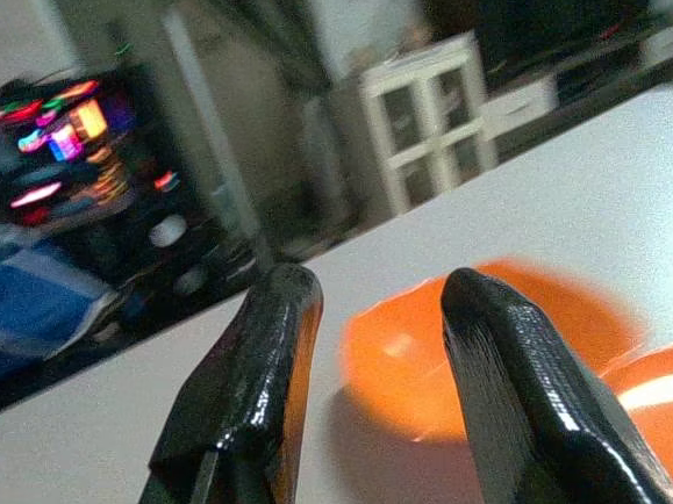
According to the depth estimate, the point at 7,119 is nine hundred seventy-three millimetres from the camera.
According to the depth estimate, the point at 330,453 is three hundred thirty-three millimetres from the camera.
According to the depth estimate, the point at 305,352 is seventy-nine millimetres from the camera.
